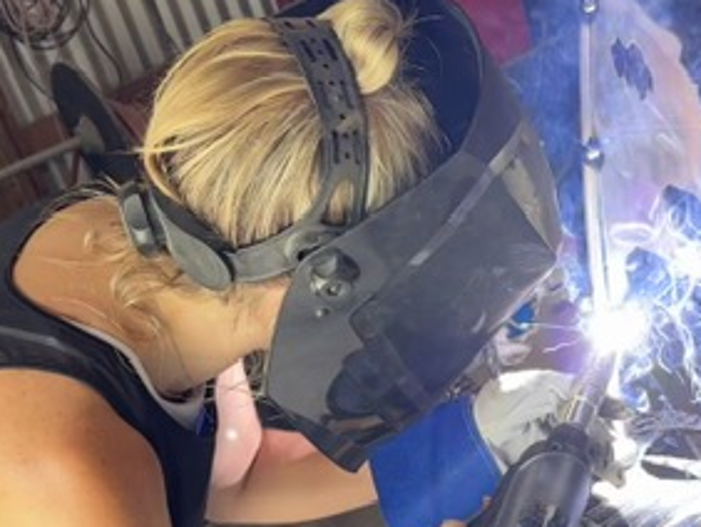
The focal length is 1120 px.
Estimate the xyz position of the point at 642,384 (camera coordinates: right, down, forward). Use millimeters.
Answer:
(539, 221, 2031)

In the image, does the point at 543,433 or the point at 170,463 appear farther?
the point at 543,433

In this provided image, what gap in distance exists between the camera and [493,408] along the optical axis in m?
1.69

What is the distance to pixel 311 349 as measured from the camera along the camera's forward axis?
1.32 meters

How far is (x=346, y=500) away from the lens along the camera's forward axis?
204 cm

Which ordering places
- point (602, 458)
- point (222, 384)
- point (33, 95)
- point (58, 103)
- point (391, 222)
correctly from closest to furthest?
point (391, 222) < point (602, 458) < point (222, 384) < point (58, 103) < point (33, 95)

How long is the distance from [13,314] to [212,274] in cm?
24

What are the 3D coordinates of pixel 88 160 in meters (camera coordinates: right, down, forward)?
(-0.87, -0.33, 3.87)

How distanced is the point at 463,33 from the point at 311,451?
90 cm

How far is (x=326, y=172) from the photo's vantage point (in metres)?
1.24

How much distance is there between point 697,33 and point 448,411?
2.85m

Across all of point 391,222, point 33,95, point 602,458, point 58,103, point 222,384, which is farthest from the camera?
point 33,95

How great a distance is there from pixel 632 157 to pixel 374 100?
94cm

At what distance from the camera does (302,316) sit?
128 centimetres

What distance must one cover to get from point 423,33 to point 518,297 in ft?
1.22

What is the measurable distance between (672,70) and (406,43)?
1.02 meters

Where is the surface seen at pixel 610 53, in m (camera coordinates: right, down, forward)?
(0.48, -0.38, 2.08)

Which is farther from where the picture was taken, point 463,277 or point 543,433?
point 543,433

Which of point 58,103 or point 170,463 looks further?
point 58,103

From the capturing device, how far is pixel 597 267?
173 centimetres

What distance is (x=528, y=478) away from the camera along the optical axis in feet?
4.50

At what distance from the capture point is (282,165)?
4.14 ft

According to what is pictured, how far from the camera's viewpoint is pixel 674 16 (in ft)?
13.8
